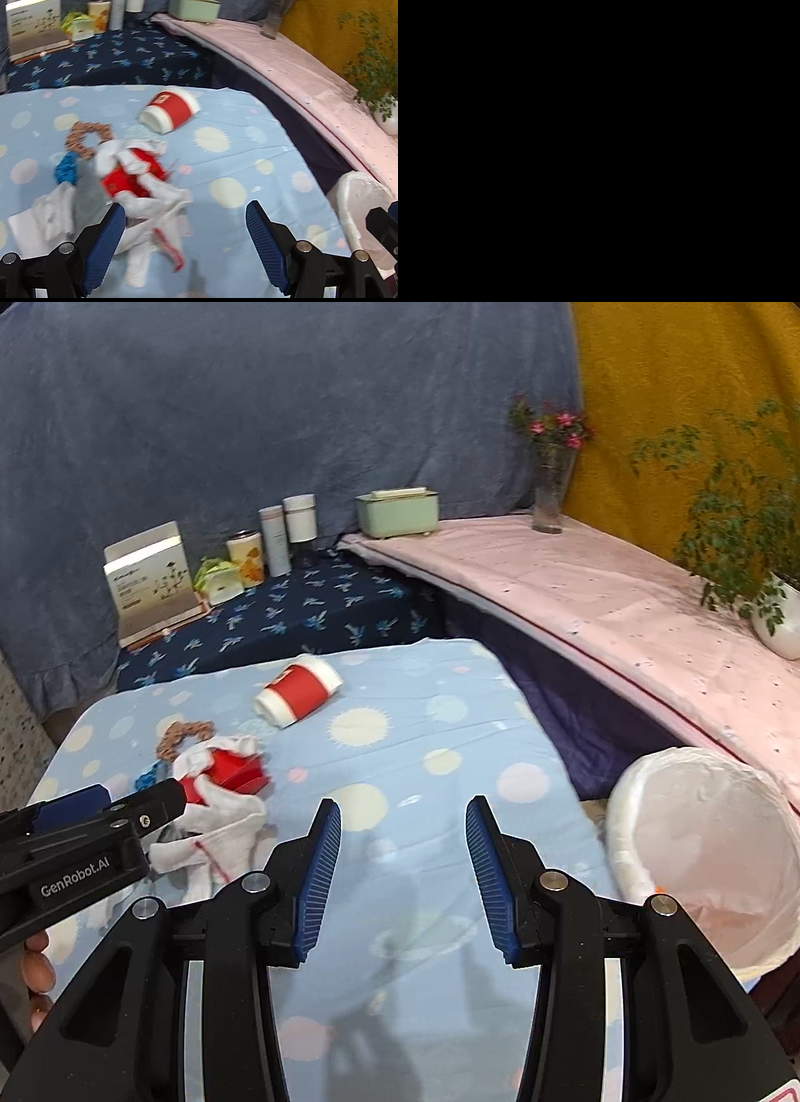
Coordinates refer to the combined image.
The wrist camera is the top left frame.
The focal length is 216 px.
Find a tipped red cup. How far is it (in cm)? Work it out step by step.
Pixel: (171, 111)
Edge pixels: (154, 96), (181, 125)
Size in pixels = sqrt((181 - 154)^2 + (125 - 96)^2) = 40 px
Physical size ≈ 6.8 cm
Distance from the camera = focal length * physical size / size in pixels = 216 * 6.8 / 40 = 36.7 cm
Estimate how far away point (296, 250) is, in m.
0.070
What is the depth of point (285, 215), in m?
0.283
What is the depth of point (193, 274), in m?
0.208
